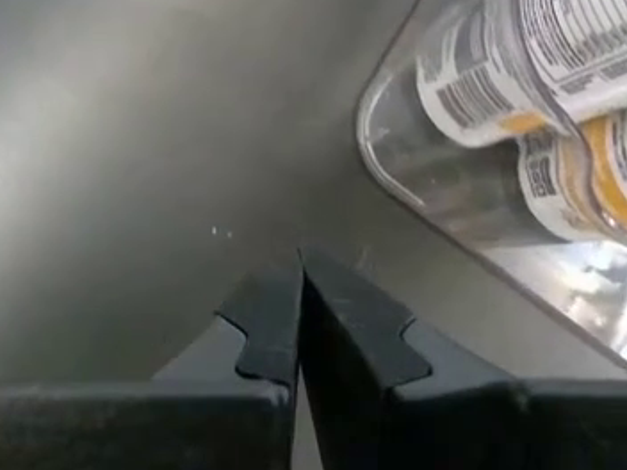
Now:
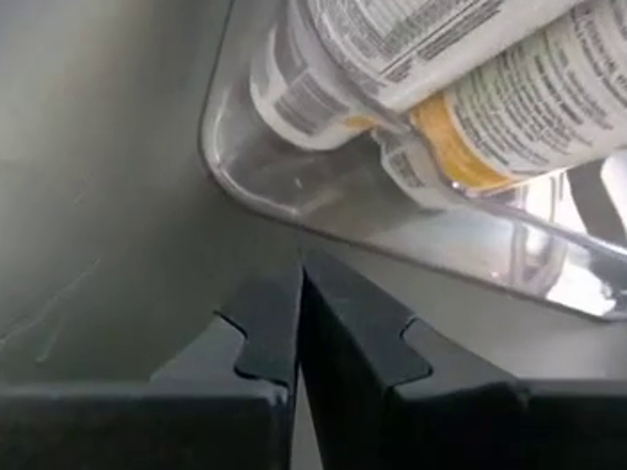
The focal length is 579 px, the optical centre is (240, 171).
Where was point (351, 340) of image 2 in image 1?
on the gripper
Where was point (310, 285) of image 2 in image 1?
on the gripper
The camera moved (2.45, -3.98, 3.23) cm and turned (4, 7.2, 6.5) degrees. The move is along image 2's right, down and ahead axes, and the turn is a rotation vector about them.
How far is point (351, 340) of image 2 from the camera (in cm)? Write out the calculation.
In image 1: it moves with the camera, so can't triangulate
Depth by eye ≈ 6.8 cm
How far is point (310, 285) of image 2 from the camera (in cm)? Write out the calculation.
In image 1: it moves with the camera, so can't triangulate
Depth by eye ≈ 8.6 cm
